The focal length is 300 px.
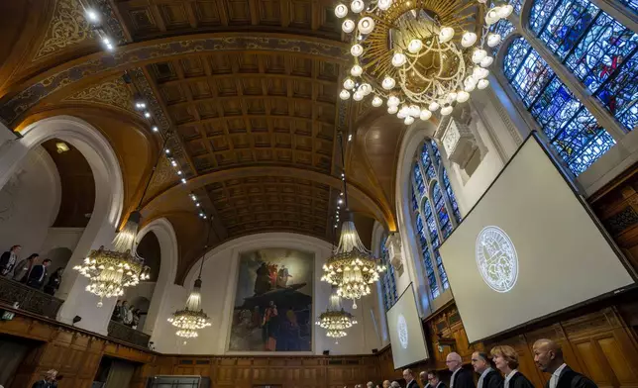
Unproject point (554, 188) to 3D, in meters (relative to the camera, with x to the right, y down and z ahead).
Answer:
(2.81, -0.07, 3.57)

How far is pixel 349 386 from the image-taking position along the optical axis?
14.4 meters

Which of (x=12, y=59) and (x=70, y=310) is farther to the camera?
(x=70, y=310)

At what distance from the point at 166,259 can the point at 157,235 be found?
173cm

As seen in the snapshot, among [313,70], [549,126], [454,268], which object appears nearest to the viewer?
[549,126]

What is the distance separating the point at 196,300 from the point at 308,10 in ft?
39.6

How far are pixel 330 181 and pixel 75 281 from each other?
935 cm

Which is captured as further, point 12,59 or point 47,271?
point 47,271

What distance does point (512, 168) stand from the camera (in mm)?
4227

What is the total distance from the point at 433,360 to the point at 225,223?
1277 centimetres

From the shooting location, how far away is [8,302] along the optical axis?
732 cm

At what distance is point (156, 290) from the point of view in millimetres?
15430

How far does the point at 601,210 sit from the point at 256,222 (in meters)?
16.3

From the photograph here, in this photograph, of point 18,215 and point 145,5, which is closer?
point 145,5

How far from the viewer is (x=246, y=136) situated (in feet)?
38.5

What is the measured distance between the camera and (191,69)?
9008mm

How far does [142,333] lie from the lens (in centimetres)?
1362

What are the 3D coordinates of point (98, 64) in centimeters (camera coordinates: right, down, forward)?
(-560, -329, 760)

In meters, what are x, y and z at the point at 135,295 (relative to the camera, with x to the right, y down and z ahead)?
(-9.71, 5.37, 15.79)

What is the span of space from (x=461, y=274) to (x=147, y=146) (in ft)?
35.0

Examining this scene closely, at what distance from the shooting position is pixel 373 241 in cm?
1549

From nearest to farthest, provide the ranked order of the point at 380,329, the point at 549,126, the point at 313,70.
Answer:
1. the point at 549,126
2. the point at 313,70
3. the point at 380,329

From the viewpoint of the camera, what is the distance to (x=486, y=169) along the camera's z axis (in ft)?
17.9
